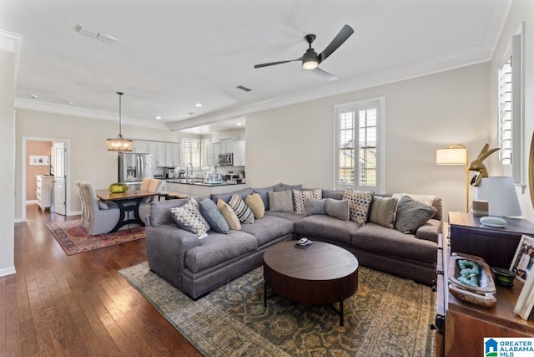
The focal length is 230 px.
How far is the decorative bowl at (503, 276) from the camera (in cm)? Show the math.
Edge pixels: (493, 276), (515, 276)
True size ≈ 10.2 cm
Size in pixels = 515 - 493 = 22 px
Distance from the camera = focal length × true size / size in pixels = 230 × 10.2 / 22 = 106.6 cm
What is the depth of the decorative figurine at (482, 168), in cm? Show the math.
Edge pixels: (489, 143), (472, 186)
True size ≈ 38.3 cm
Size in pixels = √((489 - 472)² + (186 - 143)²) = 46 px
Distance from the camera = focal length × true size / size in pixels = 230 × 38.3 / 46 = 191.5 cm
